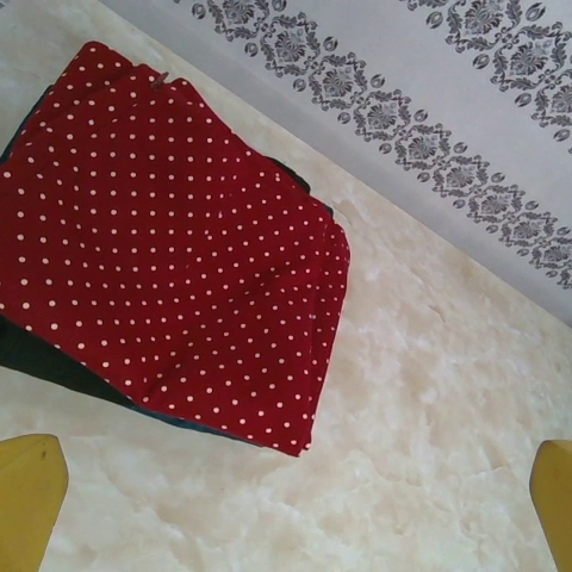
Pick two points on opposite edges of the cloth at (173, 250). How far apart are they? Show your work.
Actual size ≈ 23.6 cm
Opposite edges: (15, 146), (330, 354)
Size in the image = √((330 − 15)² + (354 − 146)²) = 377 px
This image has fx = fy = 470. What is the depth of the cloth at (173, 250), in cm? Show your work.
Depth = focal length × actual size / size in the image = 470 × 23.6 / 377 = 29.4 cm
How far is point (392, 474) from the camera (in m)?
0.416
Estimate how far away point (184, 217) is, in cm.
30.9
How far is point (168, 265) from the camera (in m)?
0.303
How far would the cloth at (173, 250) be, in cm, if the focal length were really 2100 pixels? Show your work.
Depth = focal length × actual size / size in the image = 2100 × 23.6 / 377 = 131.5 cm
